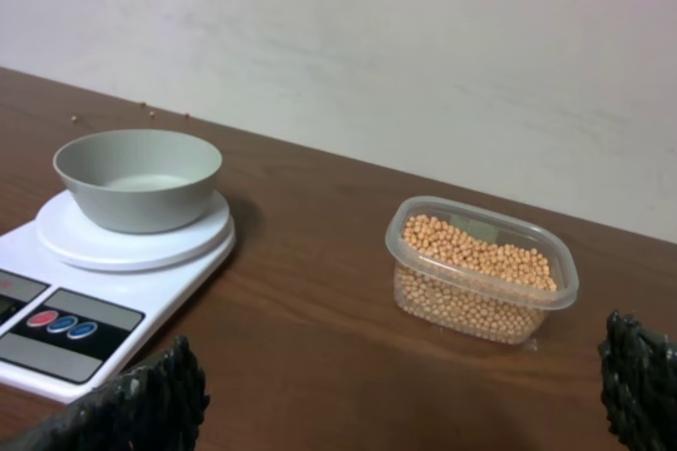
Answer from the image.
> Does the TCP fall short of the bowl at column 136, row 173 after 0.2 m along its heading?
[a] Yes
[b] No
[a]
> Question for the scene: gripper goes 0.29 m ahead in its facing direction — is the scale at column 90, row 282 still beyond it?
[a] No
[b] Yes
[a]
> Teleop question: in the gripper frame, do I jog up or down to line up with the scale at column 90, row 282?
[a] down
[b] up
[a]
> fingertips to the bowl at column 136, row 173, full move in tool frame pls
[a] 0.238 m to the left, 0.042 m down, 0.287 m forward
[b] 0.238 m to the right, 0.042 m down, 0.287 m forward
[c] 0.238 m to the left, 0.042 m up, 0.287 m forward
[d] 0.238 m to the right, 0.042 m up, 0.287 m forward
[a]
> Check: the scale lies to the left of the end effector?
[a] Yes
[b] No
[a]
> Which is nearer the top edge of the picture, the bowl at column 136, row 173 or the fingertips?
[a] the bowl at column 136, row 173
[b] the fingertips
[a]
